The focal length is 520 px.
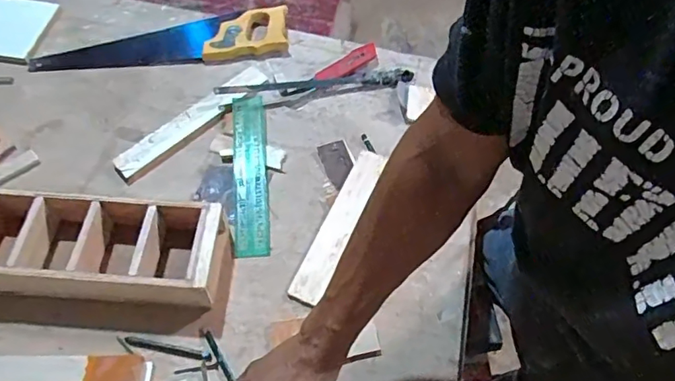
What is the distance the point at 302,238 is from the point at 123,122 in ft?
1.061

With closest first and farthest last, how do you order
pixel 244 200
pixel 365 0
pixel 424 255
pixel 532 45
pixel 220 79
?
pixel 532 45 < pixel 424 255 < pixel 244 200 < pixel 220 79 < pixel 365 0

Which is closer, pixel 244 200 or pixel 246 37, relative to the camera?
pixel 244 200

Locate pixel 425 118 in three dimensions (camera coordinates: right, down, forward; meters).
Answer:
(0.069, -0.056, 0.402)

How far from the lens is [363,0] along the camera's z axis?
1.862m

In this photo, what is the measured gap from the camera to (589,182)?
0.953 ft

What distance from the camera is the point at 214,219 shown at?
62.7 centimetres

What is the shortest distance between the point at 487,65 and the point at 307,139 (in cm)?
46.9

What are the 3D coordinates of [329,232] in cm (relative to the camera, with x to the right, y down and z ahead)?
(-1.1, 5.5, 67.8)

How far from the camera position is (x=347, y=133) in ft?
2.544

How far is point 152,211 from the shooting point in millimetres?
628

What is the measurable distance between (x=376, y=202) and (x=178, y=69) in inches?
21.05

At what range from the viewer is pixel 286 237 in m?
0.685

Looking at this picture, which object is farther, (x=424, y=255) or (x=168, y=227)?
(x=168, y=227)

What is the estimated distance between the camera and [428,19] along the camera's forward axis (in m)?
1.965

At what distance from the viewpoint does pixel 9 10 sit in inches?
35.70

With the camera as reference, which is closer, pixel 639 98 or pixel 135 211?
pixel 639 98

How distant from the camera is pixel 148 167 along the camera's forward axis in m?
0.723

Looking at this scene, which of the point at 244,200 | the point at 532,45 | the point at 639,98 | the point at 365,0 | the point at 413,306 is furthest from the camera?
the point at 365,0

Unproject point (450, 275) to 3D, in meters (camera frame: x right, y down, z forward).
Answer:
(0.144, 0.108, 0.657)

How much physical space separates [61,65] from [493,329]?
80.2 centimetres

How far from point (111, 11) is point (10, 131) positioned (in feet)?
0.950

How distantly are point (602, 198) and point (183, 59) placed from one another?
0.731 m
